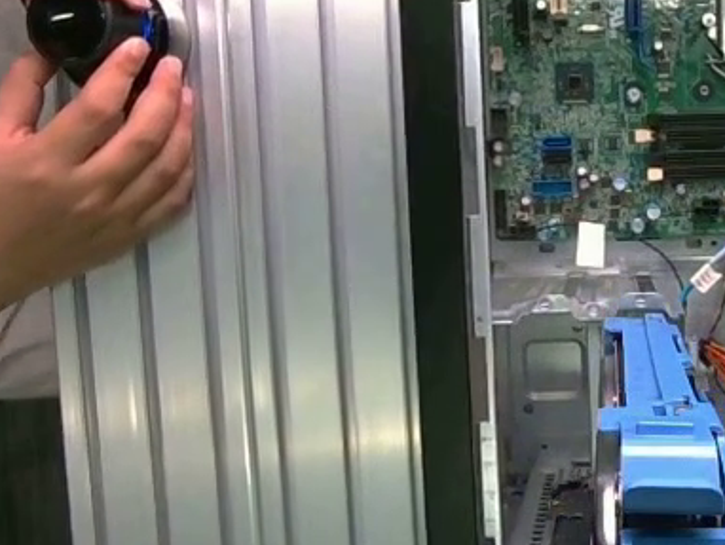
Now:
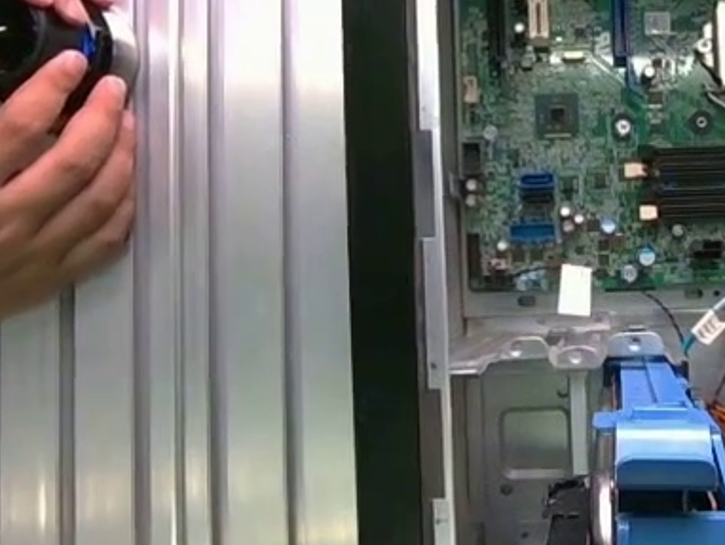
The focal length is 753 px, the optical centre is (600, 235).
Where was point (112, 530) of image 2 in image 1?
[194, 434]
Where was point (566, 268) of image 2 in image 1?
[583, 225]
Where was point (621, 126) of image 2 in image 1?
[632, 93]
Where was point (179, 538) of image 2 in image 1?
[249, 445]
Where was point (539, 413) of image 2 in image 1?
[557, 344]
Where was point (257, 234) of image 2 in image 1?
[307, 186]
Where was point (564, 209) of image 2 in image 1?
[581, 169]
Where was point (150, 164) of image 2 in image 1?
[206, 130]
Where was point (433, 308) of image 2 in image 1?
[478, 273]
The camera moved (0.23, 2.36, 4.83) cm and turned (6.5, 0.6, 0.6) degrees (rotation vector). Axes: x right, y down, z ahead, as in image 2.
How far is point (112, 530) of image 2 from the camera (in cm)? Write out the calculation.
Same point in image 1: (194, 434)
Lens distortion: too large to triangulate
Estimated depth ≈ 38.4 cm
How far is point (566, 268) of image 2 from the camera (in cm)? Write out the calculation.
Same point in image 1: (583, 225)
Lens distortion: small
Corrected for the turn = (583, 225) rotated by (-6.5, -0.6, -0.6) degrees = (575, 311)
Parallax in y = 311 - 268 = 43 px
Pixels from centre = 311 - 235 = 76 px
Depth = (focal length × move down - pixels from centre × move ahead) / parallax = (753 × 2.36 - 76 × 4.83) / 43 = (1777.08 - 367.08) / 43 = 1410 / 43 = 32.8 cm
